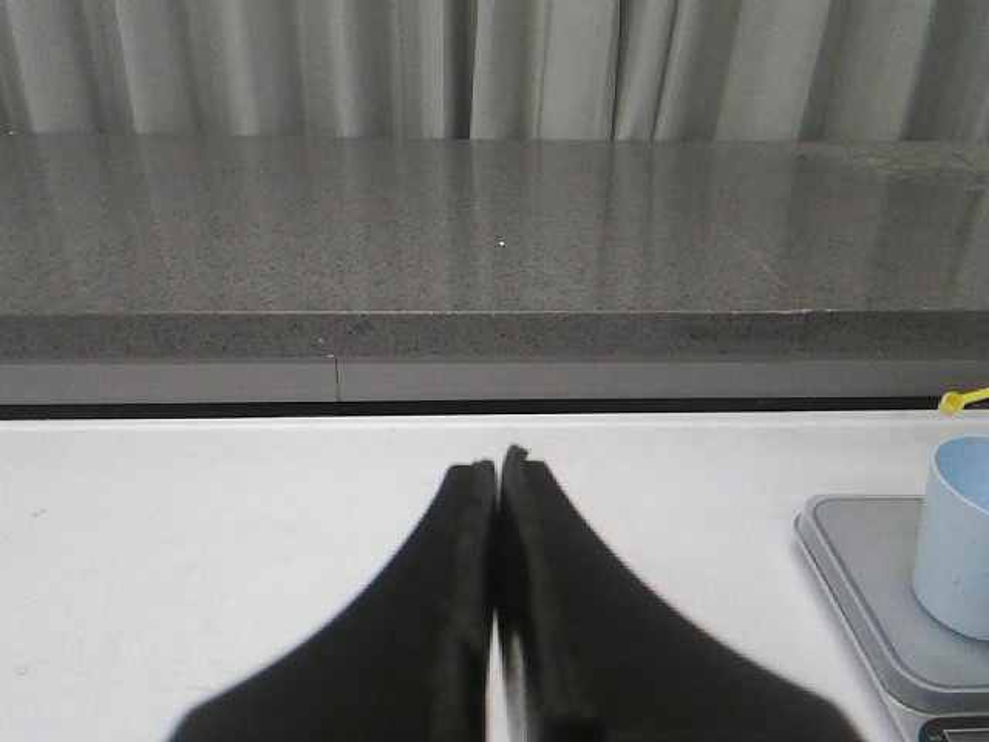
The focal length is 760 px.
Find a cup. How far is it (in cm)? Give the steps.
Position in the image: (952, 540)
Edges: (951, 441), (951, 628)
Size in pixels = 628 - 441 = 187 px
Physical size ≈ 9.4 cm
Depth = focal length * physical size / size in pixels = 760 * 9.4 / 187 = 38.2 cm
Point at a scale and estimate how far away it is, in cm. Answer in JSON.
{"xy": [929, 671], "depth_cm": 36.6}
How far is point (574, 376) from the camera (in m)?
0.624
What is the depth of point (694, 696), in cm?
6.1
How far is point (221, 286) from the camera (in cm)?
62.2
